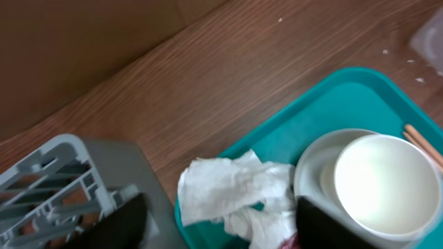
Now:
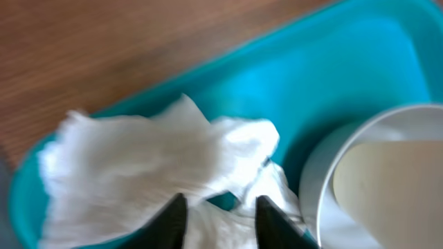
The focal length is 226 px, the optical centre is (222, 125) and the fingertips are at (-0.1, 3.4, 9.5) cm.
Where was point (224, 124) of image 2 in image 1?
[269, 164]
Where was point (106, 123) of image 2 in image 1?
[211, 161]
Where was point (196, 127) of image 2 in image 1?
[254, 165]
